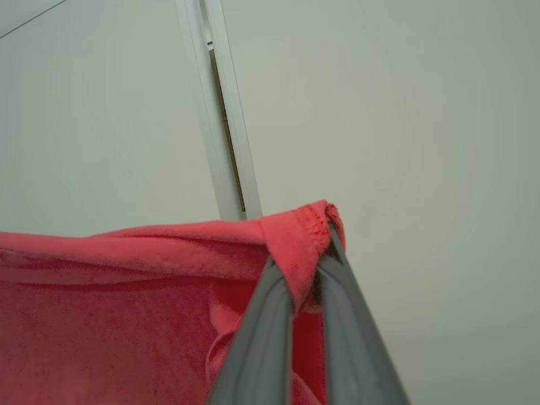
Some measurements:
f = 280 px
Q: Along the viewing direction, how far away is the spot at pixel [20, 118]? In cm, please.
A: 65.4 centimetres
Q: Along the viewing direction, how far away is the spot at pixel [215, 72]? In cm, please.
A: 51.8 centimetres
Q: Along the viewing direction, how far away is the spot at pixel [276, 163]? In cm, please.
A: 47.8 centimetres
